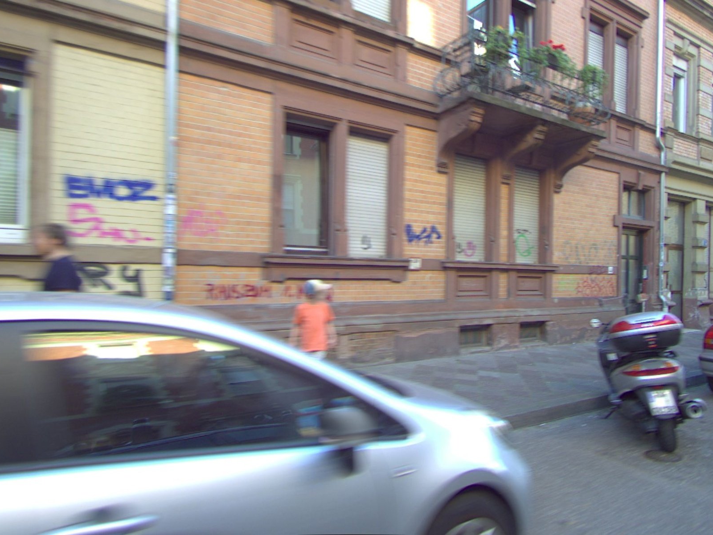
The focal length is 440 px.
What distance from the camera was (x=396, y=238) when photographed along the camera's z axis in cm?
691

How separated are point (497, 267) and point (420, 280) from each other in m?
1.84

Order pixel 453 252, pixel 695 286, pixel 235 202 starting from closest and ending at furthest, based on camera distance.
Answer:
pixel 235 202 < pixel 453 252 < pixel 695 286

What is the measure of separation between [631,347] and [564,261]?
5.65m

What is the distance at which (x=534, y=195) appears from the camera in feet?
29.3

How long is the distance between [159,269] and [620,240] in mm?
10522

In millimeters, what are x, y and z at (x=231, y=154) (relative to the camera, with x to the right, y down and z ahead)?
(-1591, -1377, 5568)

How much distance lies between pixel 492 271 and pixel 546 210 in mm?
1976

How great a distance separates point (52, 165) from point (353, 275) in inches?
153

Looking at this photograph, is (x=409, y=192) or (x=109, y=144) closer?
(x=109, y=144)

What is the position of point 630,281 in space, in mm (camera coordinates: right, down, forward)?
(6949, 353, 11128)

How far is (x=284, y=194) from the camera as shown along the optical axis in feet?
22.1

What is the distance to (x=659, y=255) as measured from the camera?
11136mm

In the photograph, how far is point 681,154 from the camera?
38.4ft

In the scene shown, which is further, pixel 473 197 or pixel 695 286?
pixel 695 286

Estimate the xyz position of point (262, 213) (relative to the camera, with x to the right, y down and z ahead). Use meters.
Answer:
(-1.24, -0.68, 5.80)

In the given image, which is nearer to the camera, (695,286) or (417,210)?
(417,210)

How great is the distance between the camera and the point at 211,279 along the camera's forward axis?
548cm

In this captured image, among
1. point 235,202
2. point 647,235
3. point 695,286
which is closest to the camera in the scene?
point 235,202

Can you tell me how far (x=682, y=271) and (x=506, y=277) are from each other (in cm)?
728

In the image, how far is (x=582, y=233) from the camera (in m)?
9.56

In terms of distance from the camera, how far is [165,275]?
5083 millimetres

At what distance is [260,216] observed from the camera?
5773 millimetres
